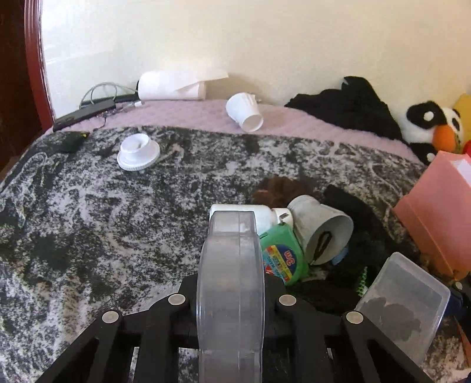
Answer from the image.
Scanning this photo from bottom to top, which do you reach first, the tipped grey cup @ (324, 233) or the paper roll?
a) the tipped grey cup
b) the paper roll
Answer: a) the tipped grey cup
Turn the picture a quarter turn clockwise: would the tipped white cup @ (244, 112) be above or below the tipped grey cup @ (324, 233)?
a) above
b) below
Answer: a) above
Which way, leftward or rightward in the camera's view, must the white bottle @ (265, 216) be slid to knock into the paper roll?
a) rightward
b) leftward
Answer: b) leftward
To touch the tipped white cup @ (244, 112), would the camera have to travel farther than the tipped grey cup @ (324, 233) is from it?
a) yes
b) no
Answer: a) yes
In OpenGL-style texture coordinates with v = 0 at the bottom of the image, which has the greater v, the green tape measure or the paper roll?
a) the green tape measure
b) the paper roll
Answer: b) the paper roll
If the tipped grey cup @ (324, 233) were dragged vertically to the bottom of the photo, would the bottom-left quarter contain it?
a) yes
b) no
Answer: b) no
